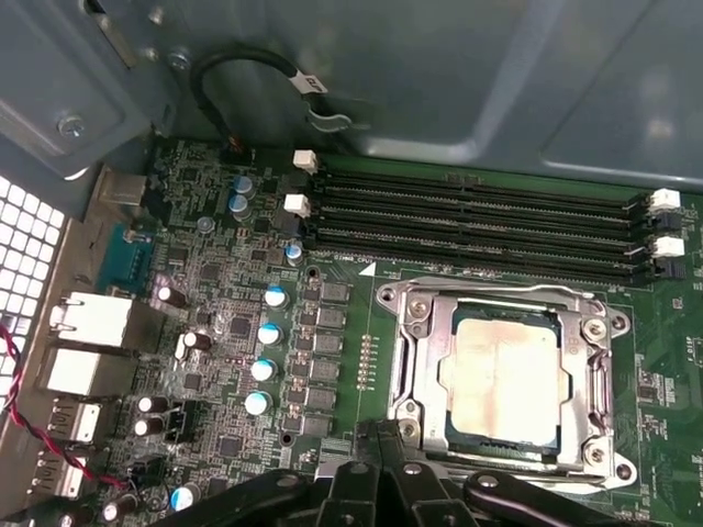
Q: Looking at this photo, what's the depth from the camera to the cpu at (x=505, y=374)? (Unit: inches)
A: 6.4
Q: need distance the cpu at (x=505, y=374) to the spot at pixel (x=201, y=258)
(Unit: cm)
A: 13.2
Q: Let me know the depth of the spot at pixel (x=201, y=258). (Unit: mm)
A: 186
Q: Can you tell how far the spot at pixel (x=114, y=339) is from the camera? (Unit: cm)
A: 14.8
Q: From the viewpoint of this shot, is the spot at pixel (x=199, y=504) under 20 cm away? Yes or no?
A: yes
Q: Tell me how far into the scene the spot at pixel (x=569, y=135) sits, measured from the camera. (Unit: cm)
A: 16.8
